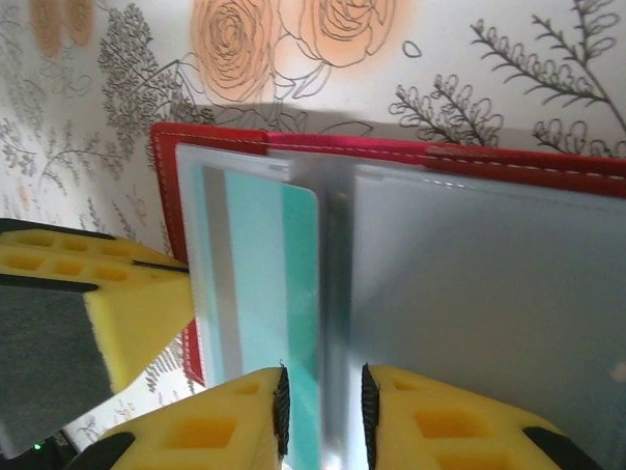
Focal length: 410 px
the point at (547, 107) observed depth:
6.9 cm
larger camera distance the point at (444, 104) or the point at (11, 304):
the point at (11, 304)
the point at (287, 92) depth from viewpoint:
10.7 cm
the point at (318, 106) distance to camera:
10.2 cm
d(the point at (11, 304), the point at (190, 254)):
5.0 cm
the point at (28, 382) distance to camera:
11.5 cm
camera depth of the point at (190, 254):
13.8 cm
